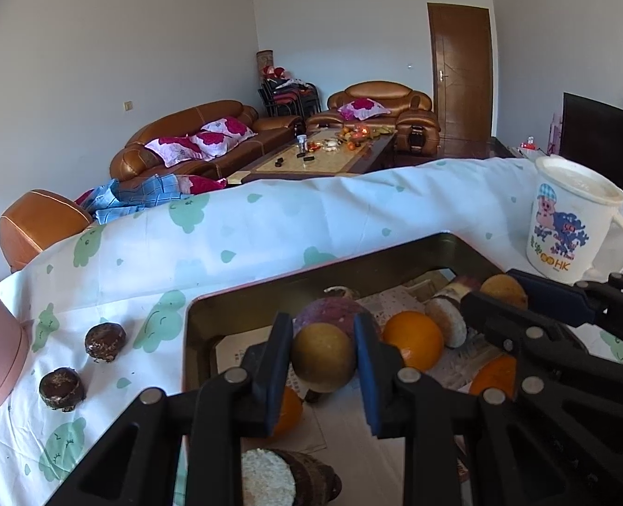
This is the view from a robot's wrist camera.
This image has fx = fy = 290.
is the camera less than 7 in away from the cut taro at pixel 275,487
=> yes
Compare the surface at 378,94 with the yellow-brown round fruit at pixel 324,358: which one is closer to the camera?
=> The yellow-brown round fruit at pixel 324,358 sits closer.
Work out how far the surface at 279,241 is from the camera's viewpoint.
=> Approximately 9.9 in.
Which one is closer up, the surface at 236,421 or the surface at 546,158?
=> That's the surface at 236,421.
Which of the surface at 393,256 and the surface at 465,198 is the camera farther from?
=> The surface at 465,198 sits farther back.
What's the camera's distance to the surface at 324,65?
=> I'd estimate 139.5 in.
